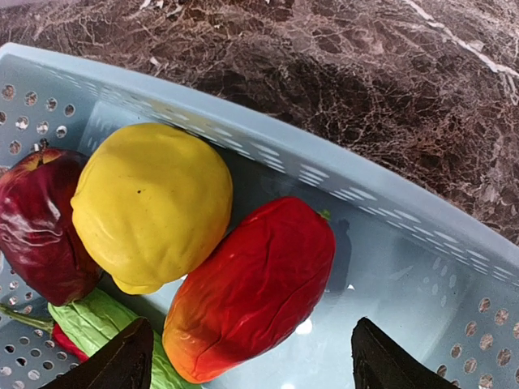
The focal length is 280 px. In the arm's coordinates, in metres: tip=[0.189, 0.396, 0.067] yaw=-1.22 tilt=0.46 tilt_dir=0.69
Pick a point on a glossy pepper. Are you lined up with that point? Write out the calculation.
Glossy pepper: at (258, 287)
Spot straight below the gripper: (255, 328)
Offset right in the picture ≈ 0.000 m
Offset up in the picture ≈ 0.017 m
Picture right, in the arm's axes = (cos(yaw), sin(yaw)) = (cos(-1.22), sin(-1.22)) = (0.344, -0.939)
Picture up, in the arm's axes = (-sin(yaw), cos(yaw)) = (0.939, 0.344)
Move = offset right * picture right + offset up * picture up = 0.000 * (0.344, -0.939) + 0.017 * (0.939, 0.344) = (0.016, 0.006) m
Goal = tip + move = (0.189, 0.396) + (0.016, 0.006) = (0.205, 0.402) m
Distance to move = sqrt(0.016^2 + 0.006^2) = 0.017 m
Lined up (within 0.02 m)? 0.017 < 0.02, so yes
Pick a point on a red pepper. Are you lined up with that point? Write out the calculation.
Red pepper: at (49, 326)
Spot straight below the gripper: (255, 328)
Offset right in the picture ≈ -0.165 m
Offset up in the picture ≈ -0.048 m
Picture right, in the arm's axes = (cos(yaw), sin(yaw)) = (cos(-1.22), sin(-1.22)) = (0.344, -0.939)
Picture up, in the arm's axes = (-sin(yaw), cos(yaw)) = (0.939, 0.344)
Move = offset right * picture right + offset up * picture up = -0.165 * (0.344, -0.939) + (-0.048) * (0.939, 0.344) = (-0.102, 0.138) m
Goal = tip + move = (0.189, 0.396) + (-0.102, 0.138) = (0.087, 0.534) m
Distance to move = sqrt((-0.102)^2 + 0.138^2) = 0.172 m
Lined up (within 0.02 m)? 0.172 >= 0.02, so no
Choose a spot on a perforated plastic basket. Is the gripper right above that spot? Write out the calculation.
Perforated plastic basket: at (417, 267)
Spot straight below the gripper: (255, 328)
Offset right in the picture ≈ 0.082 m
Offset up in the picture ≈ 0.012 m
Picture right, in the arm's axes = (cos(yaw), sin(yaw)) = (cos(-1.22), sin(-1.22)) = (0.344, -0.939)
Picture up, in the arm's axes = (-sin(yaw), cos(yaw)) = (0.939, 0.344)
Move = offset right * picture right + offset up * picture up = 0.082 * (0.344, -0.939) + 0.012 * (0.939, 0.344) = (0.039, -0.073) m
Goal = tip + move = (0.189, 0.396) + (0.039, -0.073) = (0.228, 0.323) m
Distance to move = sqrt(0.039^2 + (-0.073)^2) = 0.083 m
Lined up (within 0.02 m)? 0.083 >= 0.02, so no
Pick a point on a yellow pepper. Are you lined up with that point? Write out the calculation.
Yellow pepper: at (152, 203)
Spot straight below the gripper: (255, 328)
Offset right in the picture ≈ -0.033 m
Offset up in the picture ≈ 0.049 m
Picture right, in the arm's axes = (cos(yaw), sin(yaw)) = (cos(-1.22), sin(-1.22)) = (0.344, -0.939)
Picture up, in the arm's axes = (-sin(yaw), cos(yaw)) = (0.939, 0.344)
Move = offset right * picture right + offset up * picture up = -0.033 * (0.344, -0.939) + 0.049 * (0.939, 0.344) = (0.035, 0.048) m
Goal = tip + move = (0.189, 0.396) + (0.035, 0.048) = (0.224, 0.444) m
Distance to move = sqrt(0.035^2 + 0.048^2) = 0.059 m
Lined up (within 0.02 m)? 0.059 >= 0.02, so no
